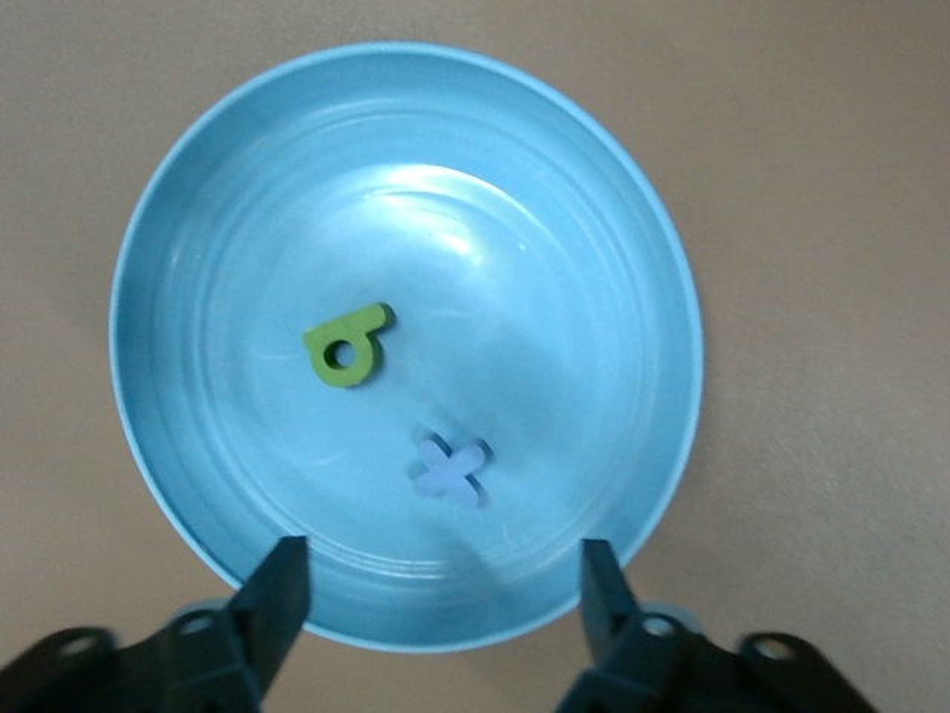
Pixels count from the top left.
Do you know how wide the blue plate is? -> ~19.7 centimeters
camera to the blue plate distance pls -> ~17.6 centimeters
